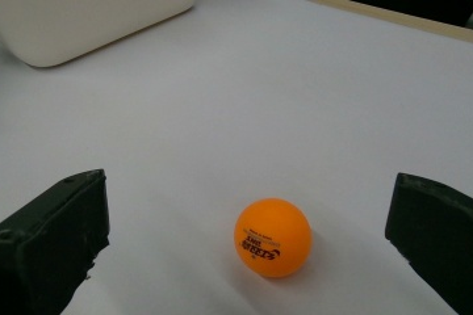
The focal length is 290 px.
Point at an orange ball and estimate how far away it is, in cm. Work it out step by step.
Position in the image: (272, 234)
Endpoints: (234, 237), (312, 237)
Span in the image = 312 - 234 = 78 px
True span ≈ 3.8 cm
Depth = focal length × true span / span in the image = 290 × 3.8 / 78 = 14.1 cm
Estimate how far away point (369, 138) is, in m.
0.22
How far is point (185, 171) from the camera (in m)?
0.20
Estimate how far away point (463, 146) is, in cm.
20.7
